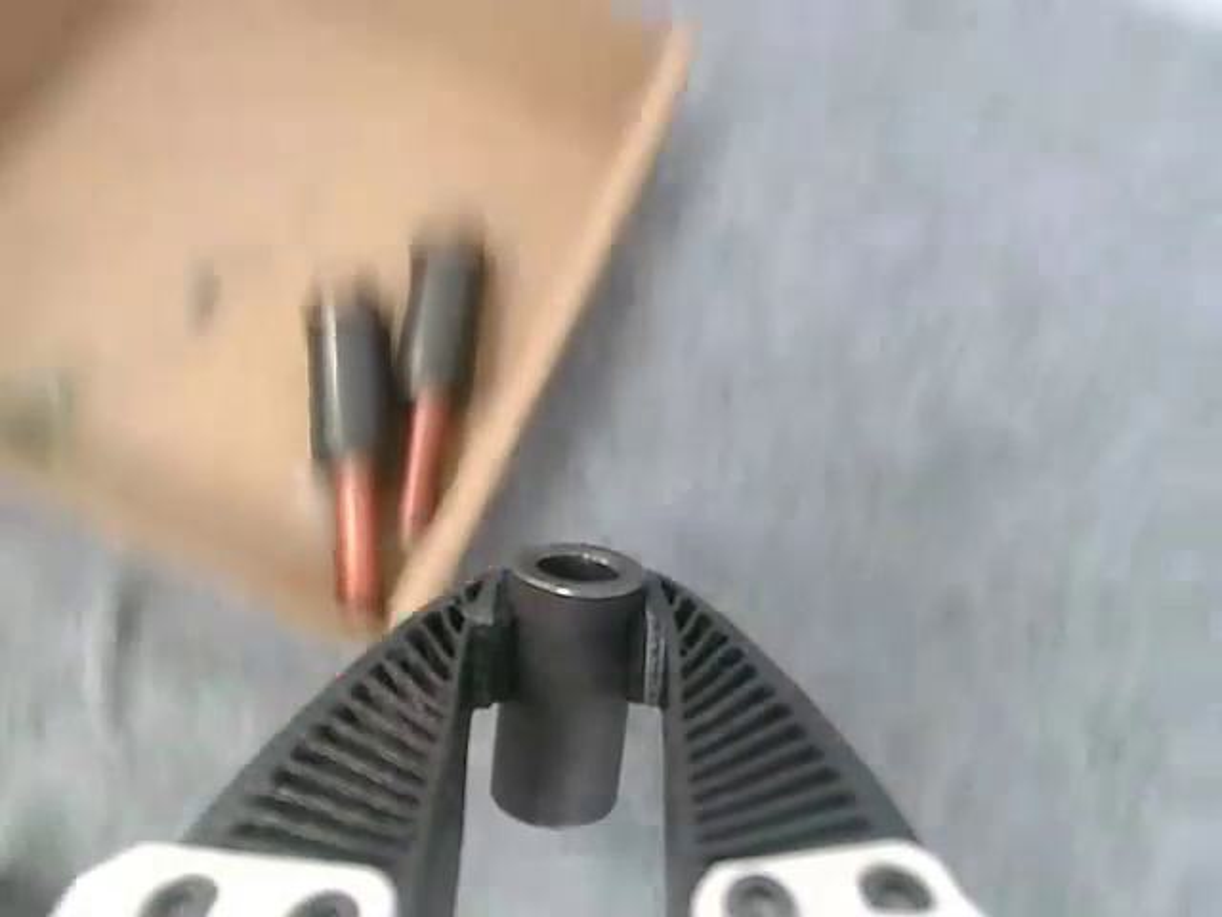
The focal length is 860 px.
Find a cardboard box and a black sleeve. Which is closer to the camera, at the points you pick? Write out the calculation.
Cardboard box: pixel (172, 172), depth: about 23.6 cm
Black sleeve: pixel (564, 686), depth: about 11.2 cm
Compare the depths: 11.2 < 23.6
Closer to the camera: black sleeve
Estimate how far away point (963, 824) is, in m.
0.20
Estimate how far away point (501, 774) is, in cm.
12.1
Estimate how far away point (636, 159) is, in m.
0.22
